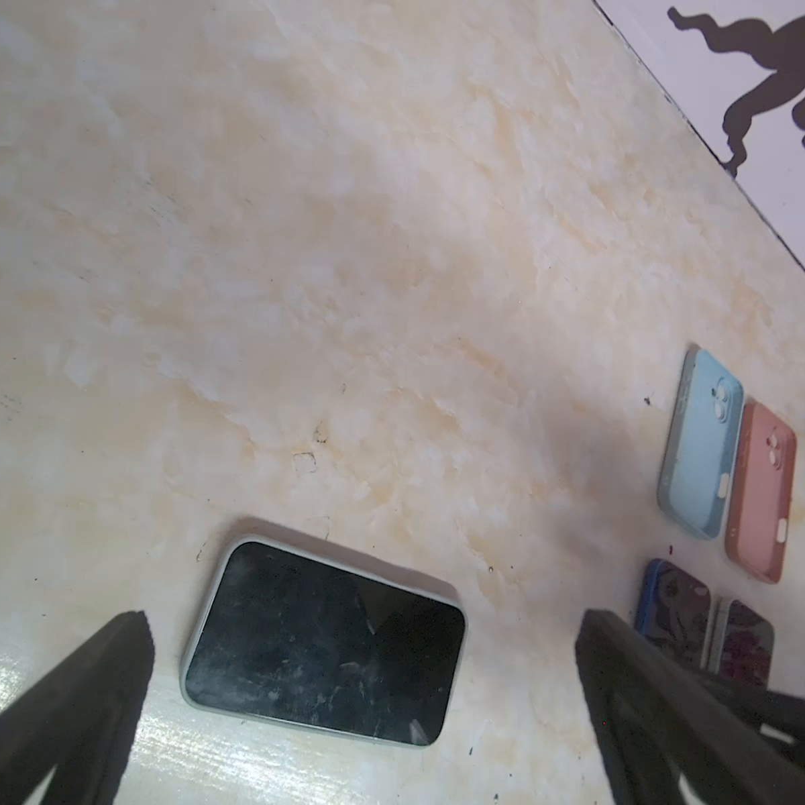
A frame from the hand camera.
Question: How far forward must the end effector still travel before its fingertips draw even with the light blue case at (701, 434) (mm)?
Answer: Around 279 mm

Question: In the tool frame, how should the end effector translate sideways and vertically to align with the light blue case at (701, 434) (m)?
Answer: 0.306 m right, 0.131 m down

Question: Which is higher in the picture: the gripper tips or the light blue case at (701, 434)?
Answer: The light blue case at (701, 434)

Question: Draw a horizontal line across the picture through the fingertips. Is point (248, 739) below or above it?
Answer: Below

